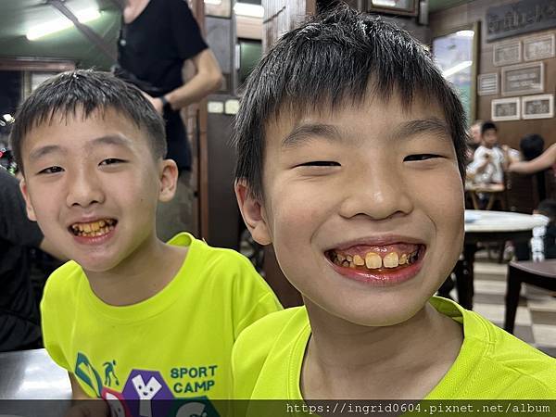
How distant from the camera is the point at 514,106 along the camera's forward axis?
181 inches

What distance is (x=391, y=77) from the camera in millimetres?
603

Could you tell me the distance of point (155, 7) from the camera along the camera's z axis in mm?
1062

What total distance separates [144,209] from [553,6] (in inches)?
112

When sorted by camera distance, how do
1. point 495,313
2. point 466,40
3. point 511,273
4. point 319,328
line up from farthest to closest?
point 495,313
point 511,273
point 466,40
point 319,328

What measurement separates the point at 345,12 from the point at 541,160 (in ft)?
7.30

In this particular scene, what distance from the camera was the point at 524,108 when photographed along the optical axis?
437 cm

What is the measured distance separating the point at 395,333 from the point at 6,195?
41.8 inches

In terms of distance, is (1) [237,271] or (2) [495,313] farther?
(2) [495,313]

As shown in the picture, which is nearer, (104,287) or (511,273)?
(104,287)

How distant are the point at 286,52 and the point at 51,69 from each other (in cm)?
45

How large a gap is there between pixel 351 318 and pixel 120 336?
0.57 metres

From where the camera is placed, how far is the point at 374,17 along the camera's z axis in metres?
0.70

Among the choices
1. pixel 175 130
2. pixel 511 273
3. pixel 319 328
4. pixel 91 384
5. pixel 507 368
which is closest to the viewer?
pixel 507 368

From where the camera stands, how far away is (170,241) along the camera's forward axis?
1149mm

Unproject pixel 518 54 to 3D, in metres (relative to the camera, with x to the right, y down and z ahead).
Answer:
(2.09, -1.34, 4.46)

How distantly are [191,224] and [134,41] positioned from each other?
1.38ft

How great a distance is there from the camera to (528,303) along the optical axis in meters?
3.61

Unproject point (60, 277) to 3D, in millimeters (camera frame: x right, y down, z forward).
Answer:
(-472, 150, 1119)

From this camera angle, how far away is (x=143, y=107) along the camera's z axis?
99 cm

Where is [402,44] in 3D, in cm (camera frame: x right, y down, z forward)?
(15, -20, 64)

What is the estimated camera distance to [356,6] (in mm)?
753

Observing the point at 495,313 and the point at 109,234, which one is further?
the point at 495,313
